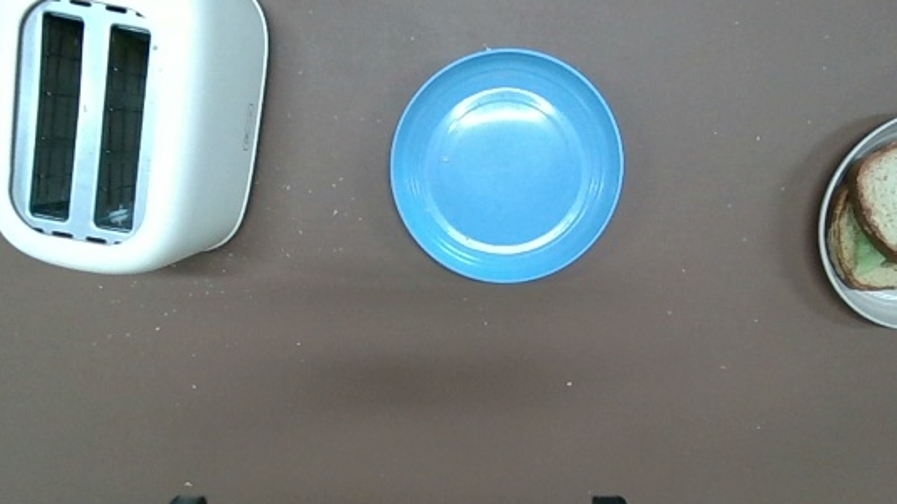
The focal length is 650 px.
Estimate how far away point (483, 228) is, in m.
0.58
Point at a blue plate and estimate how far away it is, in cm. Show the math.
Pixel: (507, 164)
Edge pixels: (507, 49), (507, 282)
Size in pixels = 282 - 49 = 233 px
Physical size: about 19.7 cm
Distance from the camera = focal length * physical size / size in pixels = 650 * 19.7 / 233 = 55.0 cm
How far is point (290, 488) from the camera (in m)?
0.63
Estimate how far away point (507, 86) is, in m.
0.55
